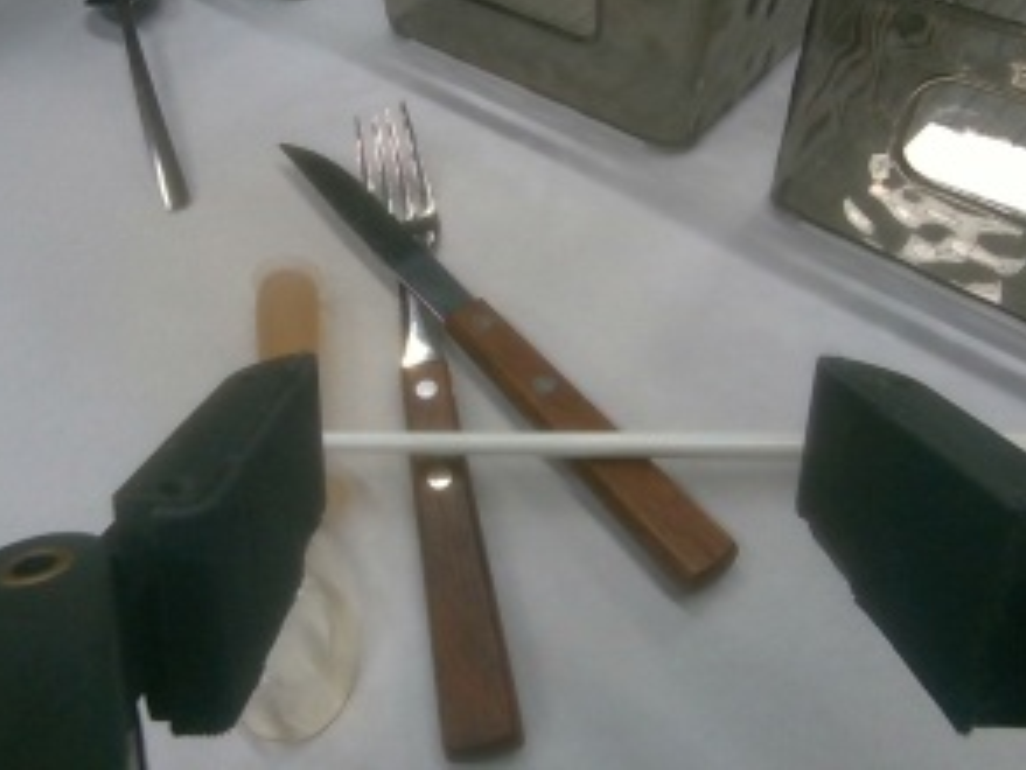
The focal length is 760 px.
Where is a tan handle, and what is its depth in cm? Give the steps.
Location: (285, 320)
Edge pixels: (257, 313), (320, 313)
Span in pixels = 320 − 257 = 63 px
Physical span ≈ 1.8 cm
Distance from the camera = focal length × physical span / span in pixels = 760 × 1.8 / 63 = 21.7 cm
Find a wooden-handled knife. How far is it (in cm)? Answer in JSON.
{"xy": [541, 397], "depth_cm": 19.5}
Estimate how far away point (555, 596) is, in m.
0.175
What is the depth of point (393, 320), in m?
0.230
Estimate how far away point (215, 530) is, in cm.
6.6
